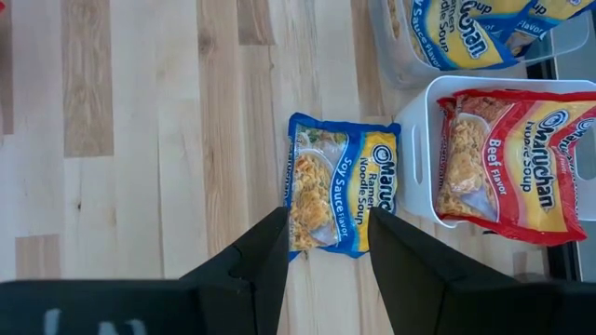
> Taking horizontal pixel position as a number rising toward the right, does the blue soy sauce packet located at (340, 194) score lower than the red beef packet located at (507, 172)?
yes
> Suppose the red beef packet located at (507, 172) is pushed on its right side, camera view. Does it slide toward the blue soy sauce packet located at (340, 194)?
yes
